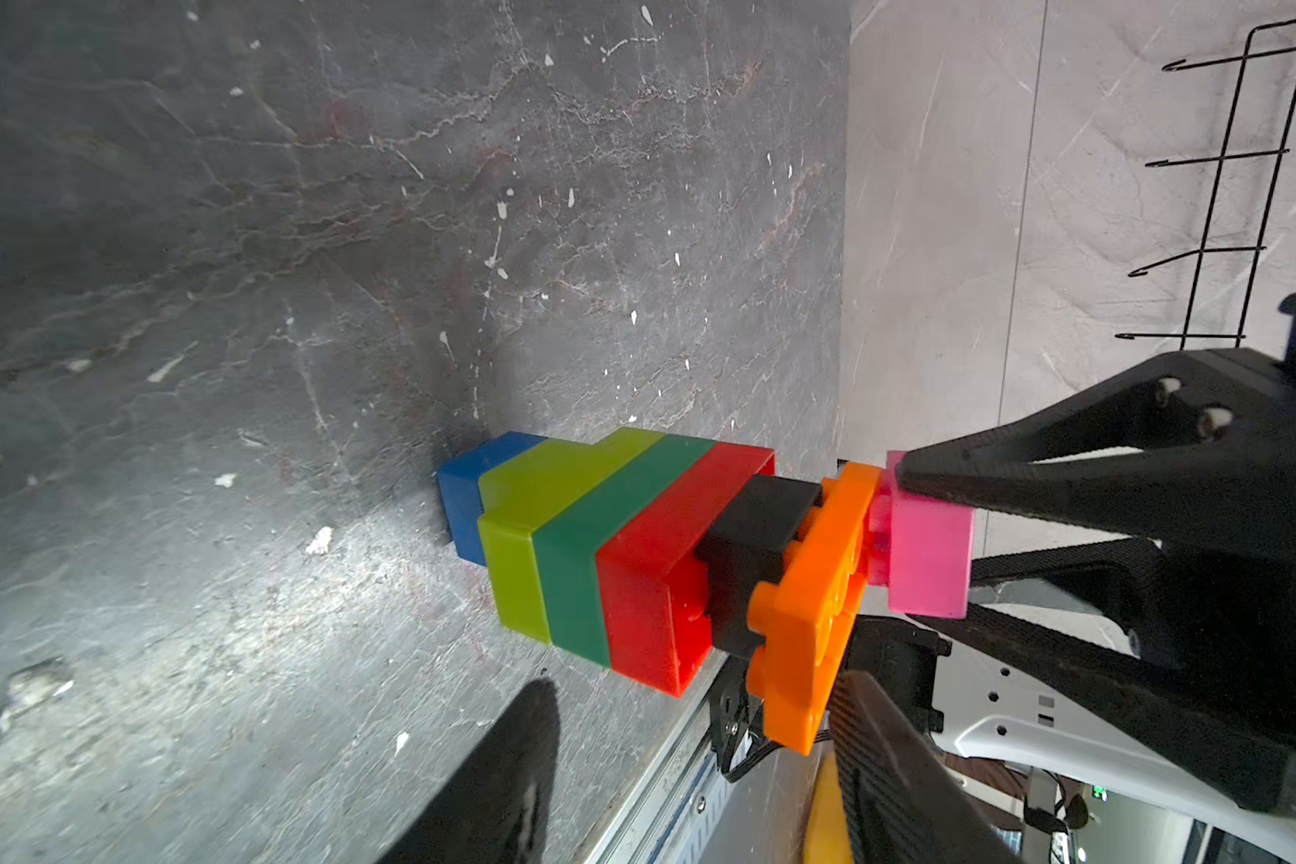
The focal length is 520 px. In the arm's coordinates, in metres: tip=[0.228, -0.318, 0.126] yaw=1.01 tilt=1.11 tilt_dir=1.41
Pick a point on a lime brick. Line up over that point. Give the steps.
Lime brick: pixel (520, 538)
Going straight down, the gripper lands at: (350, 588)
Gap right in the image ≈ 0.009 m
Gap up in the image ≈ 0.020 m
Image right, in the arm's axes = (cos(yaw), sin(yaw)) = (cos(1.01), sin(1.01)) = (0.532, 0.847)
Image up, in the arm's axes = (-sin(yaw), cos(yaw)) = (-0.847, 0.532)
Move = gap right × image right + gap up × image up = 0.009 × (0.532, 0.847) + 0.020 × (-0.847, 0.532) = (-0.012, 0.018) m
Goal = tip + move = (0.228, -0.318) + (-0.012, 0.018) = (0.216, -0.300) m
Length of the move = √((-0.012)² + 0.018²) = 0.022 m
Lined up before the move (within 0.02 m)? 0.022 ≥ 0.02, so no
